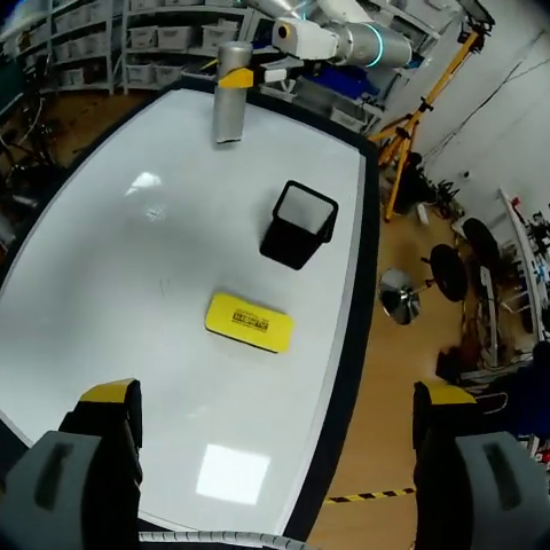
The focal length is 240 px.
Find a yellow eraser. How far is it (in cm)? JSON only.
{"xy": [250, 323], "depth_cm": 29.9}
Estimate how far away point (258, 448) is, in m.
0.26
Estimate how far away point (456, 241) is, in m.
1.97
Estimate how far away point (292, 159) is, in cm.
47.9
